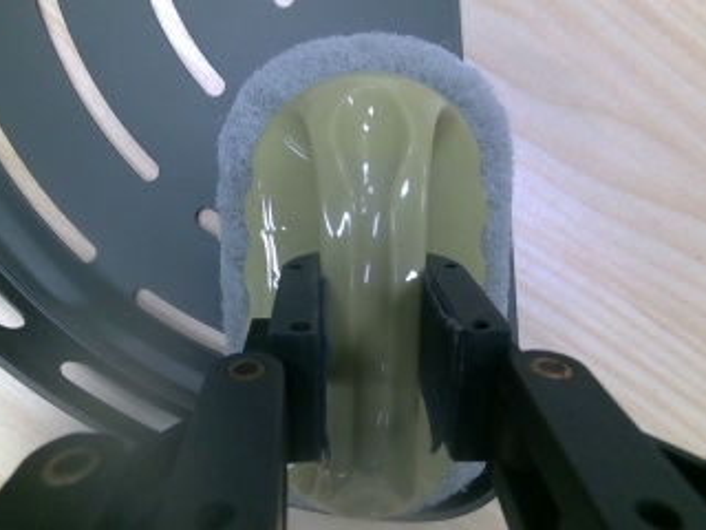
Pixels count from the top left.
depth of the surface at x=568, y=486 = 55 millimeters
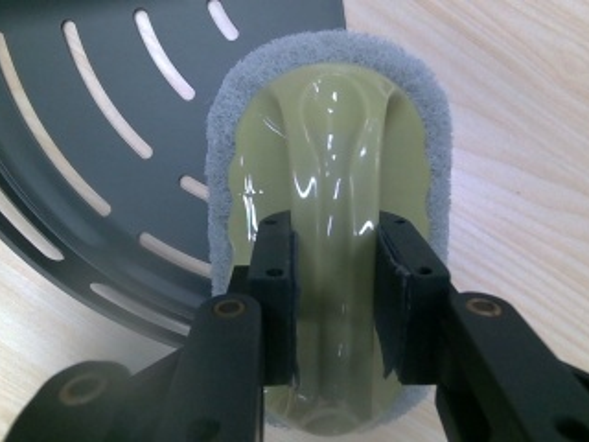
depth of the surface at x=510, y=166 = 227 millimeters
